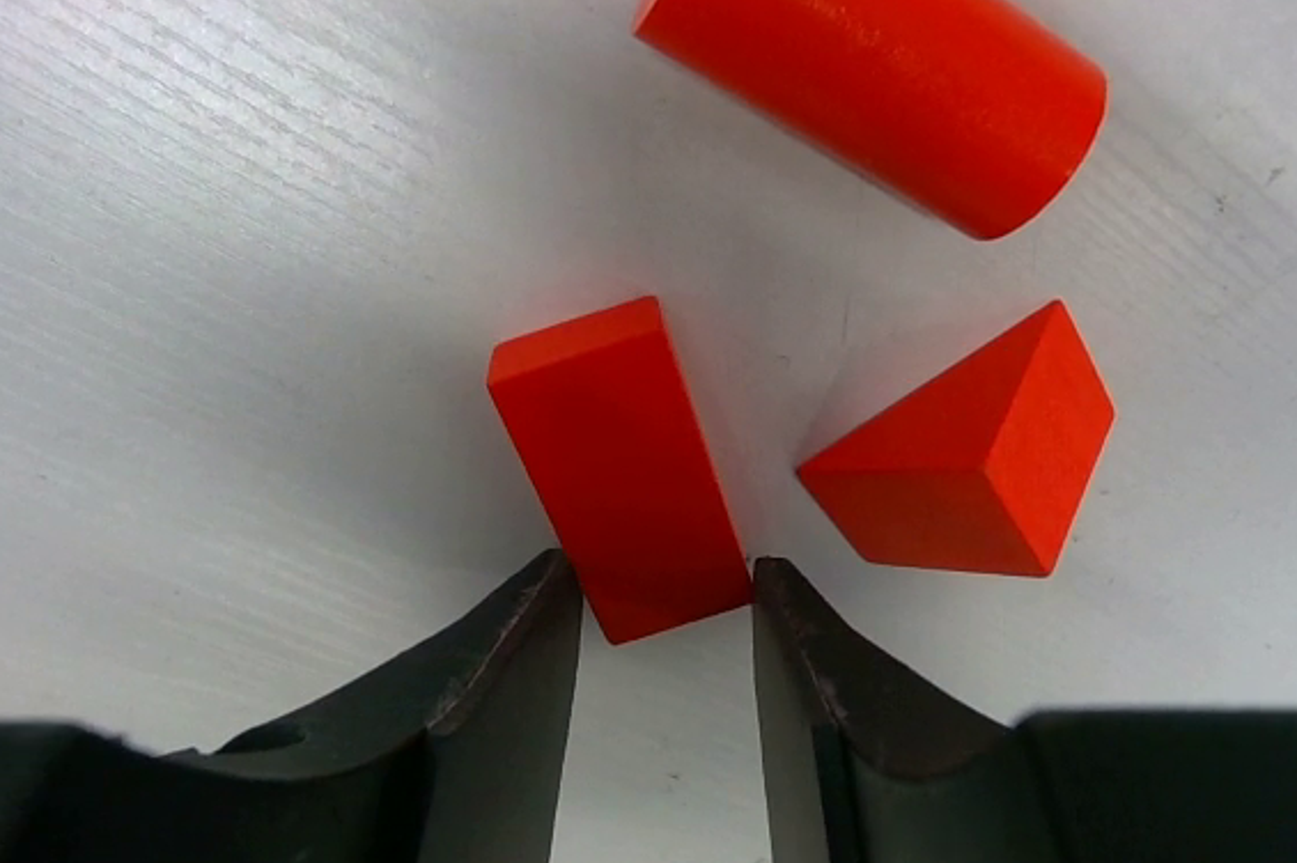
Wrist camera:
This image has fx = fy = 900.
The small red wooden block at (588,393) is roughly 0.024 metres across.
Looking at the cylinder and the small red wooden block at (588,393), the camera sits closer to the cylinder.
